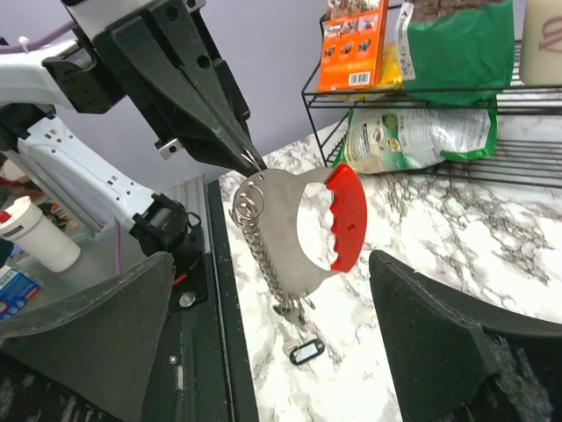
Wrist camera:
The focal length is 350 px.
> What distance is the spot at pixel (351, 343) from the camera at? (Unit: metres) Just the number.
0.435
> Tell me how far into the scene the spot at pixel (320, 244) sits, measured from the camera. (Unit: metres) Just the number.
0.570
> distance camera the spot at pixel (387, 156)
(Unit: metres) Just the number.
0.582
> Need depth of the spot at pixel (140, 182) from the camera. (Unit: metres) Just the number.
0.847
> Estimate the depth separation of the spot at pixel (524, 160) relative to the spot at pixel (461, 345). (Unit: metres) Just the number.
0.467
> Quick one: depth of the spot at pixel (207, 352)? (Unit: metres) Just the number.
0.501
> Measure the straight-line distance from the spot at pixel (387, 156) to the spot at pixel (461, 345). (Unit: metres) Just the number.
0.543
